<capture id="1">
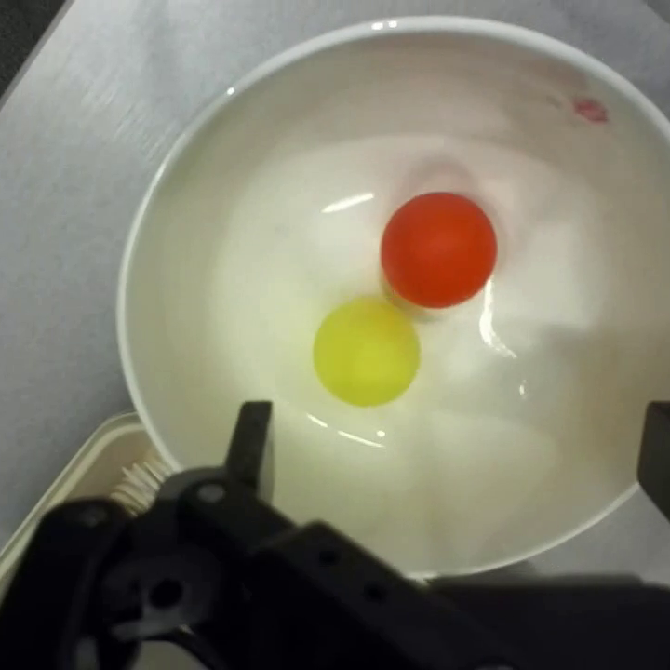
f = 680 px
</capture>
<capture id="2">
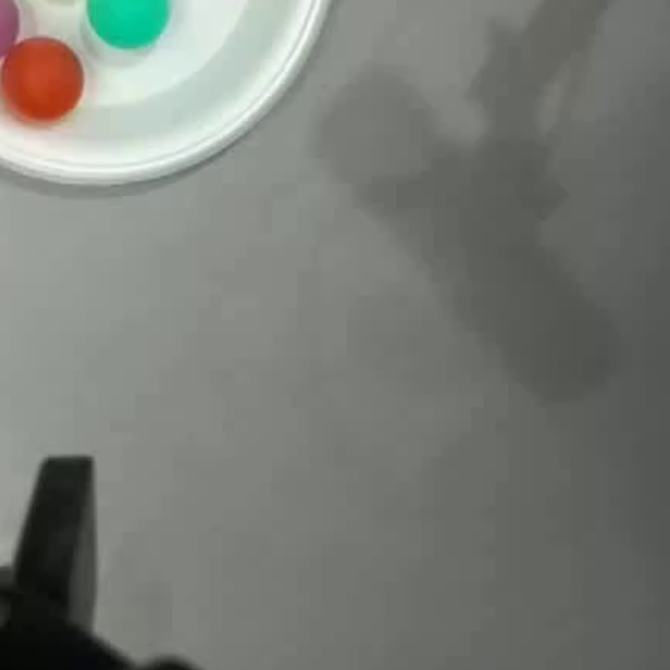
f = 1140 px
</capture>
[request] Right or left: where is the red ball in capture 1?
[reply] right
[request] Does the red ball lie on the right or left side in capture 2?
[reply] left
